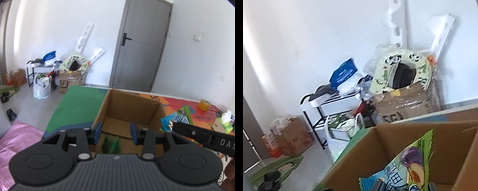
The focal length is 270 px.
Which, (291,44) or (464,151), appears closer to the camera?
(464,151)

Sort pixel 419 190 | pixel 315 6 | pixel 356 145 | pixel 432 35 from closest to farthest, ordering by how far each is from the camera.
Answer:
pixel 419 190
pixel 356 145
pixel 432 35
pixel 315 6

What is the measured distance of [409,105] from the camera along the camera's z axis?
1.777 meters

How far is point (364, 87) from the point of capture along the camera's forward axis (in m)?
1.878

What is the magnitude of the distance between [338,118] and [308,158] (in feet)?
2.066

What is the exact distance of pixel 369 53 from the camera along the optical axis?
2102 mm

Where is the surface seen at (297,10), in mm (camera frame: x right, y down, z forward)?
(-555, -733, 2191)

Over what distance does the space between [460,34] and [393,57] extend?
1.789 feet

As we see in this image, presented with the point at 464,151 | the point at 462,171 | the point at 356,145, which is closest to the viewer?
the point at 462,171

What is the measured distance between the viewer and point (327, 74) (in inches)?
92.13

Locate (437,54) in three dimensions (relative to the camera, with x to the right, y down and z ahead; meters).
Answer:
(0.518, -0.292, 1.764)

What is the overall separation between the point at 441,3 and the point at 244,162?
8.357 ft

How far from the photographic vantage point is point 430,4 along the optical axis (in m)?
1.764

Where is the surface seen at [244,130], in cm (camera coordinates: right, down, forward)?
(-130.4, 35.1, 276.8)

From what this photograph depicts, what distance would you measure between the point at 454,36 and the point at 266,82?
1893 mm

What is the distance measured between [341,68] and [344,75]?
0.063 meters

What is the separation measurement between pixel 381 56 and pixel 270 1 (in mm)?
1273

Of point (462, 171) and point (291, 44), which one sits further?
point (291, 44)

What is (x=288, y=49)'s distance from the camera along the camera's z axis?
2.396 meters

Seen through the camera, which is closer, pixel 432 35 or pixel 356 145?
pixel 356 145

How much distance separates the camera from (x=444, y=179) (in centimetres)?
33.2

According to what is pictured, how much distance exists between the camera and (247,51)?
262.1 centimetres

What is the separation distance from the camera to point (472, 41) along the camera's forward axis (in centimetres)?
175.1
